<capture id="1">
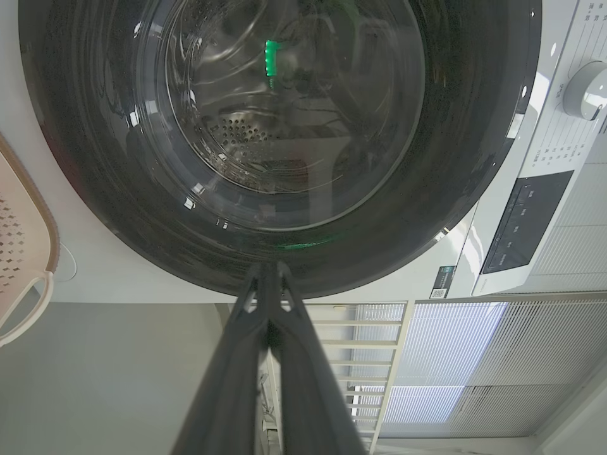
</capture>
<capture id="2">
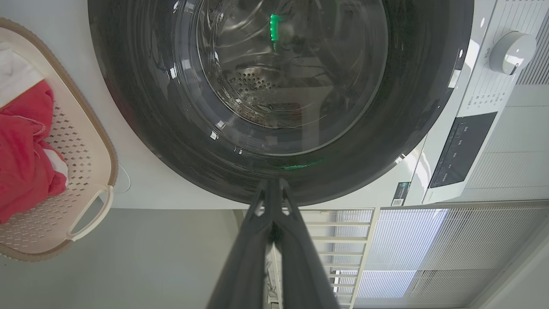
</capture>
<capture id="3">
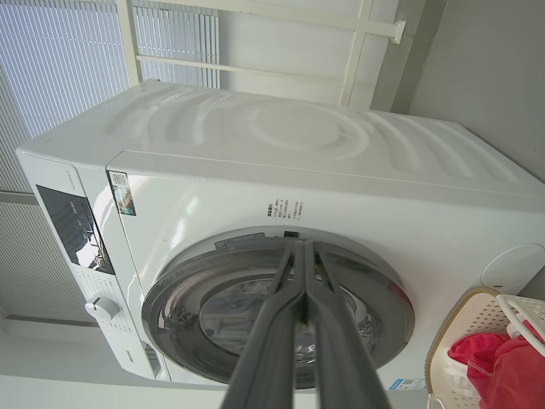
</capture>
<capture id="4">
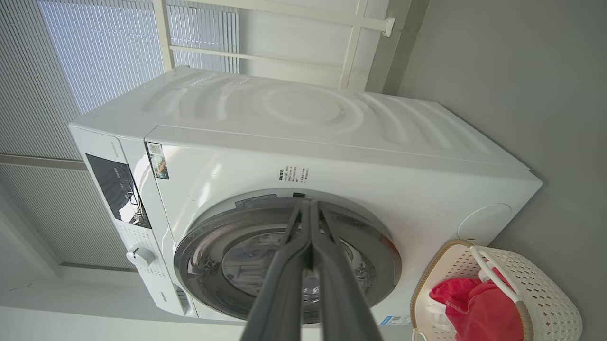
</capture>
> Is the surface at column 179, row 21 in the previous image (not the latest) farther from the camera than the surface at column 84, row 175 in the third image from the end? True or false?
True.
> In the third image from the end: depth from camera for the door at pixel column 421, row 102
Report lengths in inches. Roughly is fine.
12
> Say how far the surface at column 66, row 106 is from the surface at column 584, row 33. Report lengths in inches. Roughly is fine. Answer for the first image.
20
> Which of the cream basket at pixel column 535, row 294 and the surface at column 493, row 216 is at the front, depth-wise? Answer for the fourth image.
cream basket at pixel column 535, row 294
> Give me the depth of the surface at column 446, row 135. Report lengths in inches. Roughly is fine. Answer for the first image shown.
13
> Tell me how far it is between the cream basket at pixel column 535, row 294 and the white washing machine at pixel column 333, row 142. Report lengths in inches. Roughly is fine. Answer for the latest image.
15
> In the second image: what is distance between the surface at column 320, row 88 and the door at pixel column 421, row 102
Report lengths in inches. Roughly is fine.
6
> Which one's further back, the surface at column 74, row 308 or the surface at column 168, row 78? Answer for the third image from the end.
surface at column 74, row 308
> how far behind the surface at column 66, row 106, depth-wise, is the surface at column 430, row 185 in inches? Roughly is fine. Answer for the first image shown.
3
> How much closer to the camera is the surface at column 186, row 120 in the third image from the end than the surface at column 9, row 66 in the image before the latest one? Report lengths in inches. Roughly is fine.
32
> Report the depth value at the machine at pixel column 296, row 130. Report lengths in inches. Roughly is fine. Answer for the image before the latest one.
21
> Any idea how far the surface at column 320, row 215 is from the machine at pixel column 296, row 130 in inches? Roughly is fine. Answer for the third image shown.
8
